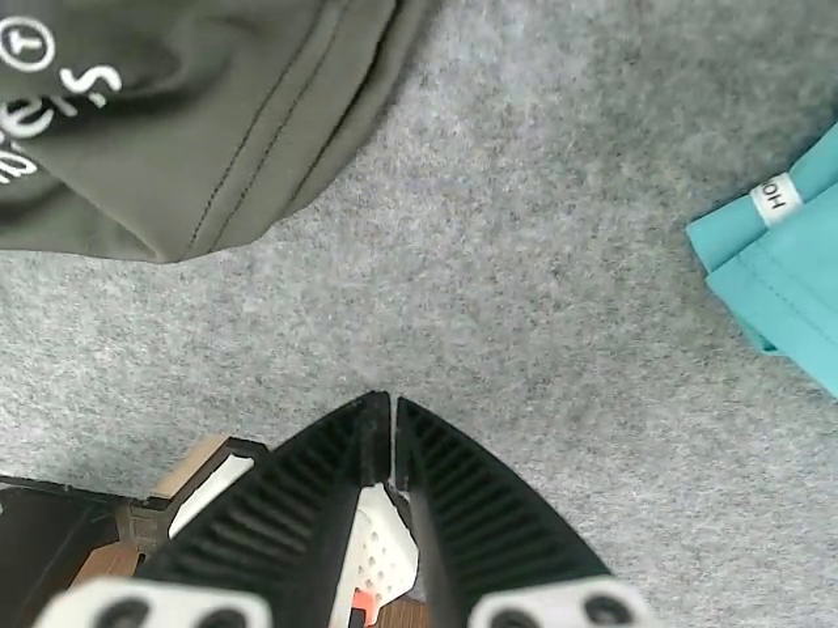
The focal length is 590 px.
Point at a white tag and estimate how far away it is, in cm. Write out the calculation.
Position in the image: (778, 199)
Edges: (767, 182), (786, 216)
Apparent size = sqrt((786 - 767)^2 + (216 - 182)^2) = 39 px
Actual size ≈ 1.1 cm
Distance = focal length * actual size / apparent size = 590 * 1.1 / 39 = 16.6 cm
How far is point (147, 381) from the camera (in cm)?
23.0
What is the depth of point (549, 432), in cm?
22.8
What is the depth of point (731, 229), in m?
0.165
